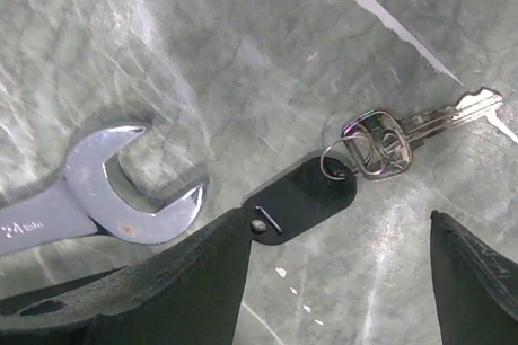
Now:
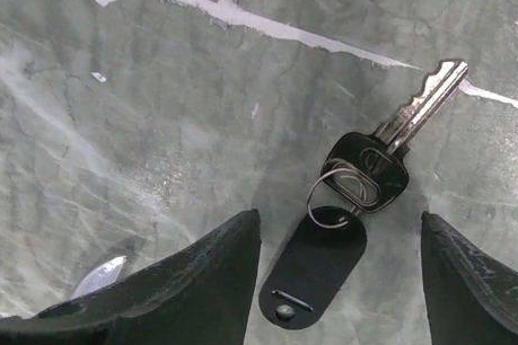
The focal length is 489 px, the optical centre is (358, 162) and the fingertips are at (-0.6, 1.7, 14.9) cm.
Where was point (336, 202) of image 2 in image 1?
[344, 159]
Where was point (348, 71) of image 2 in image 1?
[405, 60]
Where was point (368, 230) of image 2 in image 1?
[358, 191]
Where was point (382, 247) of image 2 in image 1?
[362, 208]
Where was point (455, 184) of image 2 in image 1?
[443, 185]
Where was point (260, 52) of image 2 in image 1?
[340, 11]
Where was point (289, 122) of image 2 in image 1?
[336, 78]
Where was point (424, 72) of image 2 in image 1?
[465, 90]
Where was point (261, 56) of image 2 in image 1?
[339, 15]
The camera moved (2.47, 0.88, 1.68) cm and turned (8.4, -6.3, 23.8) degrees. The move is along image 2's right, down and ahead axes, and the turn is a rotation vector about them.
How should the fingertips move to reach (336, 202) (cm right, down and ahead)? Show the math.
Same point in image 1: (344, 159)
Lens distortion: small
Without the rotation = (344, 159) rotated by (-8.4, 6.3, -23.8) degrees = (411, 224)
Disparity in x = 411 - 336 = 75 px
Pixels from centre = 411 - 358 = 53 px
Depth = (focal length · move right - pixels from centre · move ahead) / disparity = (489 · 2.47 - 53 · 1.68) / 75 = (1207.83 - 89.04) / 75 = 1118.79 / 75 = 14.9 cm
Right of the camera = (x - centre x) · depth / focal length = (336 - 358) · 14.9 / 489 = -0.7 cm
Down from the camera = (y - centre y) · depth / focal length = (202 - 162) · 14.9 / 489 = 1.2 cm
From the fingertips = (right, down, depth) - fingertips = (-0.7, 1.2, 14.9) - (-0.6, 1.7, 14.9) = (-0.1, -0.5, 0.0) cm
Would closing now pinch that exact spot? yes
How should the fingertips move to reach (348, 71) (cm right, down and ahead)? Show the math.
Same point in image 1: (405, 60)
Lens distortion: small
Without the rotation = (405, 60) rotated by (-8.4, 6.3, -23.8) degrees = (426, 109)
Disparity in x = 426 - 348 = 78 px
Pixels from centre = 426 - 358 = 68 px
Depth = (focal length · move right - pixels from centre · move ahead) / disparity = (489 · 2.47 - 68 · 1.68) / 78 = (1207.83 - 114.24) / 78 = 1093.59 / 78 = 14.0 cm
Right of the camera = (x - centre x) · depth / focal length = (348 - 358) · 14.0 / 489 = -0.3 cm
Down from the camera = (y - centre y) · depth / focal length = (71 - 162) · 14.0 / 489 = -2.6 cm
From the fingertips = (right, down, depth) - fingertips = (-0.3, -2.6, 14.0) - (-0.6, 1.7, 14.9) = (0.3, -4.3, -0.9) cm
Would closing now pinch that exact spot? no
